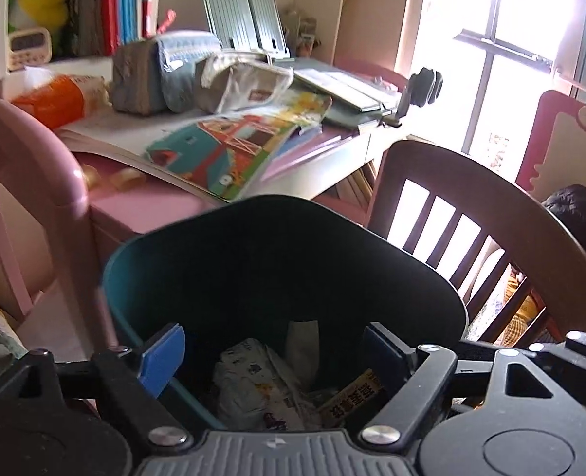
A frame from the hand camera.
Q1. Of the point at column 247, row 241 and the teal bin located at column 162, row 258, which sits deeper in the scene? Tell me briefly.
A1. That would be the point at column 247, row 241.

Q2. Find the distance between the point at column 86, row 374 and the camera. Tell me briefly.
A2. 8 centimetres from the camera.

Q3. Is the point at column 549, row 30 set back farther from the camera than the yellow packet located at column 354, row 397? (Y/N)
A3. Y.

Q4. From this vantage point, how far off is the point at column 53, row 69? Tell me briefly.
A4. About 39 centimetres.

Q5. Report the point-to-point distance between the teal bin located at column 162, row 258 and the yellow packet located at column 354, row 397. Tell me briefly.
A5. It's about 22 centimetres.

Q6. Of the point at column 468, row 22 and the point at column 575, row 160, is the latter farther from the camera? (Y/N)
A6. N.

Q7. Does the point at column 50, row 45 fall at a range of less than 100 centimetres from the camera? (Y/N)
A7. Y.

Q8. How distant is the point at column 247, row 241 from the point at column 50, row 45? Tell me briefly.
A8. Approximately 45 centimetres.

